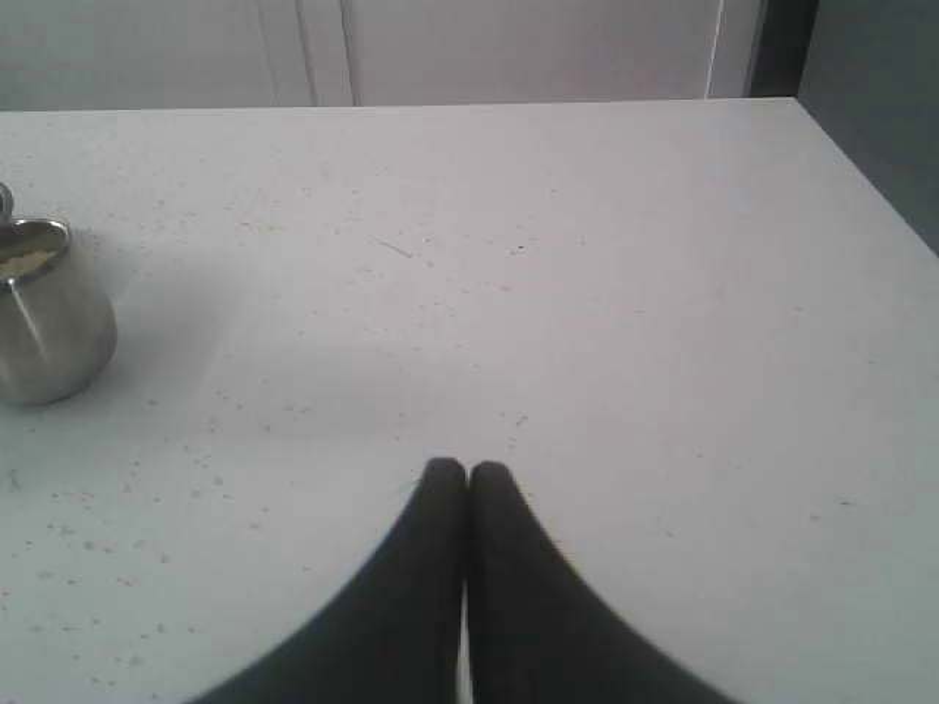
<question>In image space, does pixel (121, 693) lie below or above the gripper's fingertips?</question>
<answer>Below.</answer>
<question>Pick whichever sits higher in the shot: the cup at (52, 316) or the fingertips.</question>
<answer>The cup at (52, 316).</answer>
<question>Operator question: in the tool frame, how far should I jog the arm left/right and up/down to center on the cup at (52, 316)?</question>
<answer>Left: 19.1 centimetres and down: 4.5 centimetres.</answer>
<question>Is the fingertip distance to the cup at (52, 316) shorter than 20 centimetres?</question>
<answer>No.</answer>
